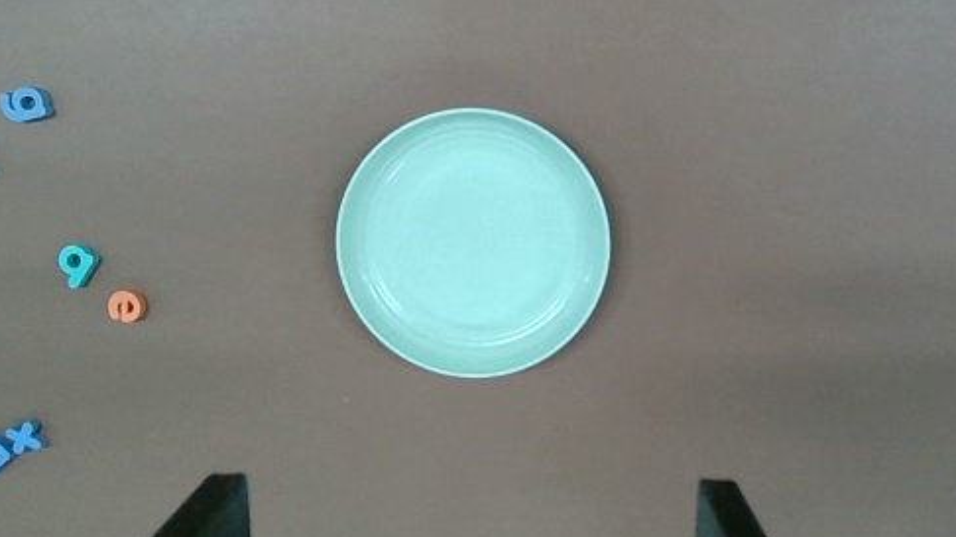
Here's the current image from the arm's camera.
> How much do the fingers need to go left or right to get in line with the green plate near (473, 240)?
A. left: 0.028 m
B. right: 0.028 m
A
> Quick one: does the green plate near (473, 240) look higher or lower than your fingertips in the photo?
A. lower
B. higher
B
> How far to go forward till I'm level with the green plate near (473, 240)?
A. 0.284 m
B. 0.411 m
B
